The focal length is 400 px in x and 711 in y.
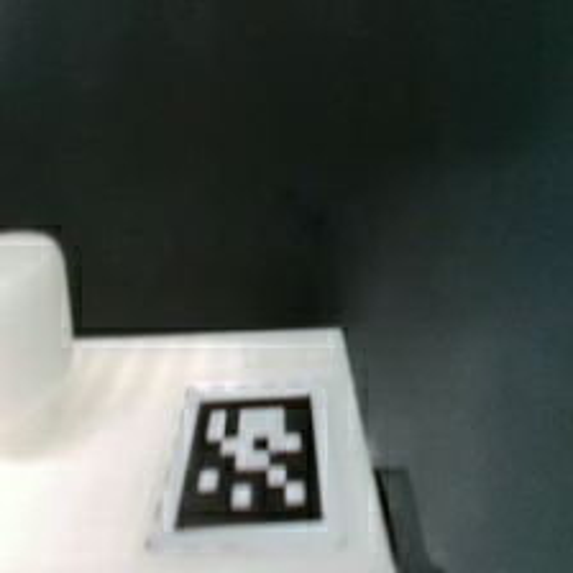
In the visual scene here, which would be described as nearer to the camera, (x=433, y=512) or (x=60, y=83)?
(x=60, y=83)

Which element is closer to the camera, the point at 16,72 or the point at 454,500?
the point at 16,72

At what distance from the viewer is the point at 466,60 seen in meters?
0.097

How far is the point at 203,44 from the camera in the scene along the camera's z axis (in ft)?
0.307

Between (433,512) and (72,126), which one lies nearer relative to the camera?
(72,126)

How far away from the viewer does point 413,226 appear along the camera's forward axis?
0.337 ft

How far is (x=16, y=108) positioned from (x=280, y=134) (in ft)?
0.200

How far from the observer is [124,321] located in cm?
10.3

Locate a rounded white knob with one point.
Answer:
(26, 346)

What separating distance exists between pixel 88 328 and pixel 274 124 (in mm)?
55

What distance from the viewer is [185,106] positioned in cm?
9.5

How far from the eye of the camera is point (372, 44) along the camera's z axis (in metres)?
0.095

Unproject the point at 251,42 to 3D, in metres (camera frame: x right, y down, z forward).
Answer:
(-0.009, -0.031, 0.094)

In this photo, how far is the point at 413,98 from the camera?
0.321 ft

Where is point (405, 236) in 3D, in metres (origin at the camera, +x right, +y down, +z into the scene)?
(0.029, -0.007, 0.103)

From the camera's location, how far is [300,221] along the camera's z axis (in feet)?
0.331

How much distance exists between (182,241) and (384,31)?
5.6 centimetres
